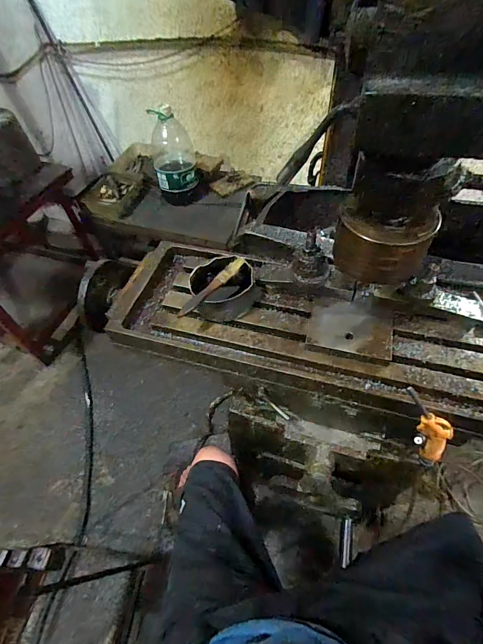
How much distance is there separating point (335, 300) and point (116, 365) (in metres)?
1.241

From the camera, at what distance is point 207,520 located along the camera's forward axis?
578 millimetres

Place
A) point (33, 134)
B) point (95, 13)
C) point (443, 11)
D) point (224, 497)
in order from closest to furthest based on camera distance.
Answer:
point (443, 11) < point (224, 497) < point (95, 13) < point (33, 134)

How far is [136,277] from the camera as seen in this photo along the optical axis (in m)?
0.668

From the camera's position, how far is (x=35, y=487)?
125.8 centimetres

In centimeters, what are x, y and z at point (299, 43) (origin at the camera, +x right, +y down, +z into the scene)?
(22.0, -105.9, 130.3)

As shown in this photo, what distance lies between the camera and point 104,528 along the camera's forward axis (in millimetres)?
1176

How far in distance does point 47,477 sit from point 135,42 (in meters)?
1.829

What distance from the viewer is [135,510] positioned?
119.1 centimetres

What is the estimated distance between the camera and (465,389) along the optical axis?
49.6 centimetres

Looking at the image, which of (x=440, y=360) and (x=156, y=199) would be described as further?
(x=156, y=199)

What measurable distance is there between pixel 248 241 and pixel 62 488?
3.847ft

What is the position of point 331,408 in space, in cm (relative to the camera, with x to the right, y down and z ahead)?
(17.2, 16.4, 65.1)

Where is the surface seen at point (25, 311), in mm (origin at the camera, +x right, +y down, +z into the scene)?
(-1208, -61, 1912)

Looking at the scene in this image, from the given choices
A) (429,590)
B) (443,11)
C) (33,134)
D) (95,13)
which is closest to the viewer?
(443,11)

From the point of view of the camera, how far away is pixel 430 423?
1.586ft

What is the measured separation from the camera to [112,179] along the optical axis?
63.51 inches

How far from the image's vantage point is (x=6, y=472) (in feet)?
4.260

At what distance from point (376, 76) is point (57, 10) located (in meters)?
1.890

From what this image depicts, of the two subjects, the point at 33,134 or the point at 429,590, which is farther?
the point at 33,134

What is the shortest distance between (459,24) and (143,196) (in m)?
1.470

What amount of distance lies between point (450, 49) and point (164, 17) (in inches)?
62.35
